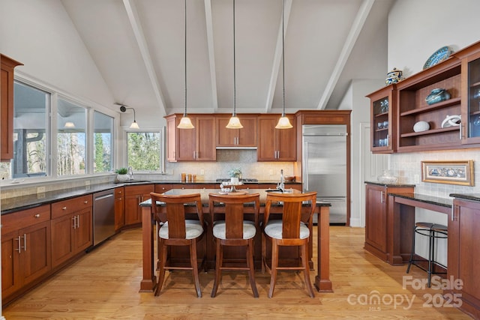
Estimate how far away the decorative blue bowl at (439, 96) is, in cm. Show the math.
Edges: (425, 100), (449, 92)
Physical size ≈ 29.5 cm
Apparent size = sqrt((449 - 425)^2 + (100 - 92)^2) = 25 px
Focal length ≈ 240 px
Distance = focal length * physical size / apparent size = 240 * 29.5 / 25 = 283.2 cm
